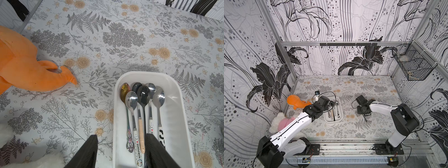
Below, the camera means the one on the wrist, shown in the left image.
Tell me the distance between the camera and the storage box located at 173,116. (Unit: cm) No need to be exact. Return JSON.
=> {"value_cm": 24}
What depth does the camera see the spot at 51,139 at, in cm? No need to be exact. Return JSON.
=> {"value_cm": 24}
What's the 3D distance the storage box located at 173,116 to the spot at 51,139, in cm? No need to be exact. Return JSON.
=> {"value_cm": 31}
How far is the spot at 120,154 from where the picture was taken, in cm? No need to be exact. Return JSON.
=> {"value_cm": 23}
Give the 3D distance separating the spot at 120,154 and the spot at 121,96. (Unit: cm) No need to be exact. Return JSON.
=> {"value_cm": 14}
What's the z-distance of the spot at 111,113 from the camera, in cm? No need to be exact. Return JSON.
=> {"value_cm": 26}
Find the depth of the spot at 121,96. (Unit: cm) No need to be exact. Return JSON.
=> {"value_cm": 27}
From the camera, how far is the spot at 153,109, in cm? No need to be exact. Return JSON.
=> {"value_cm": 27}
